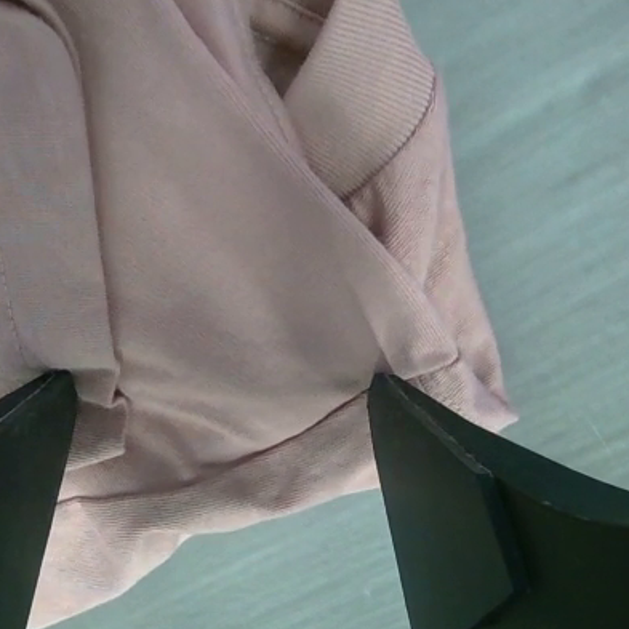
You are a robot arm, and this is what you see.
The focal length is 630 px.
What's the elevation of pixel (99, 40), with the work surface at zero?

0.000m

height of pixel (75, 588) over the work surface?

0.015m

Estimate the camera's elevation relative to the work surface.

0.130m

